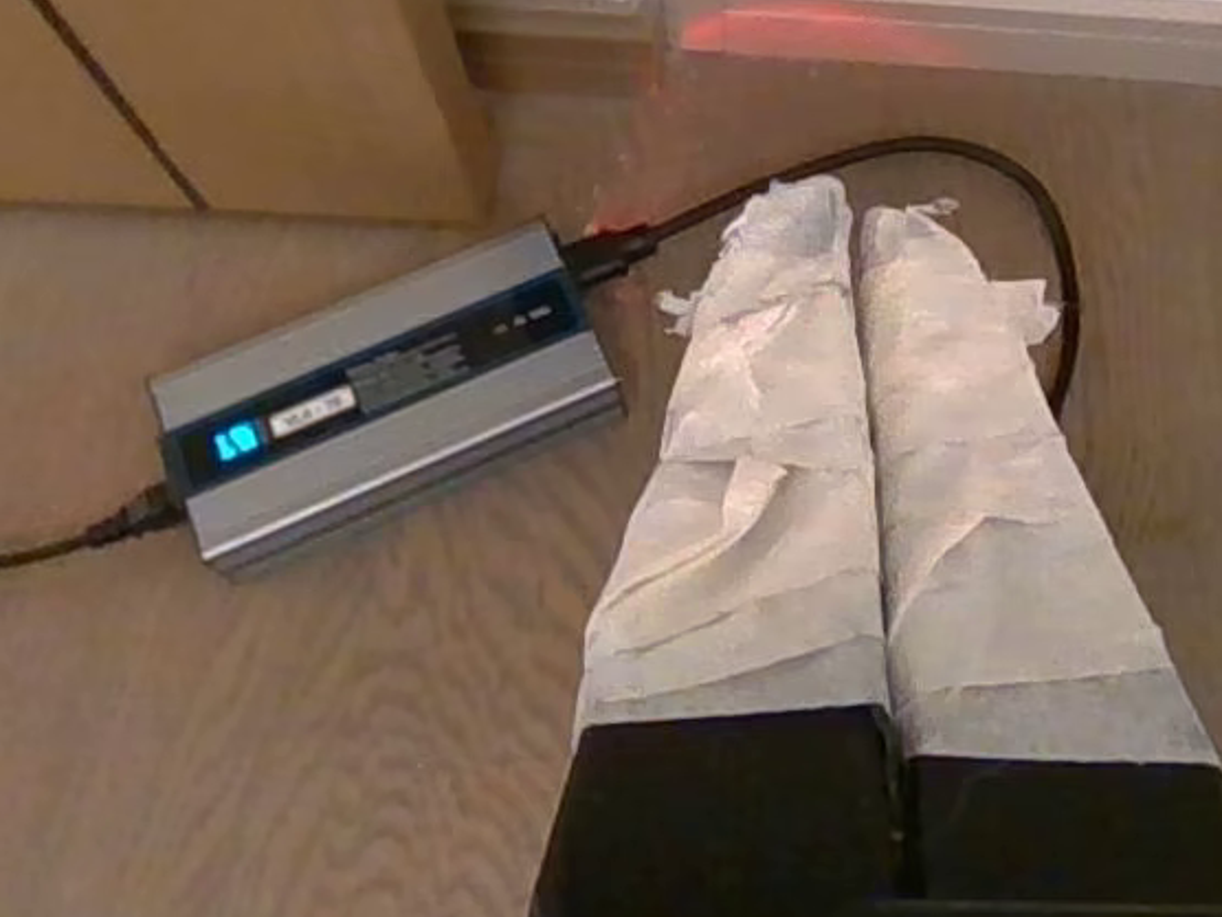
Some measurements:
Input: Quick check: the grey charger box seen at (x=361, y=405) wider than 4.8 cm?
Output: Yes.
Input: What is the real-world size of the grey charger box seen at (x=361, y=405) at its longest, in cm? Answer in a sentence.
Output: I'd guess 22.7 cm.
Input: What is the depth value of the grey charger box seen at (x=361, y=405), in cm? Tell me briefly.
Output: Roughly 73.8 cm.
